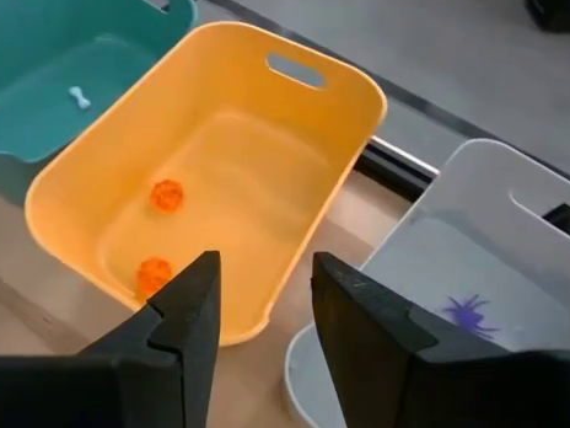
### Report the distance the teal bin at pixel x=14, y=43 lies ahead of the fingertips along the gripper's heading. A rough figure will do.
Approximately 266 mm.

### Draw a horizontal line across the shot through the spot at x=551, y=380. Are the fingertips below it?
No.

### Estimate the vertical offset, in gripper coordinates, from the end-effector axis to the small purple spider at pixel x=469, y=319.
Down 103 mm.

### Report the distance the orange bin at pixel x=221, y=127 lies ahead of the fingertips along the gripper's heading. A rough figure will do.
Approximately 235 mm.

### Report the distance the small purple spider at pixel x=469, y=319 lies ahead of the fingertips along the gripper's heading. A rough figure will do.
Approximately 120 mm.

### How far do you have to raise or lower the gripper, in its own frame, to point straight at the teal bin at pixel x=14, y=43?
Up 66 mm.

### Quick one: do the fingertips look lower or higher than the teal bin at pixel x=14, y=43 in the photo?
Lower.

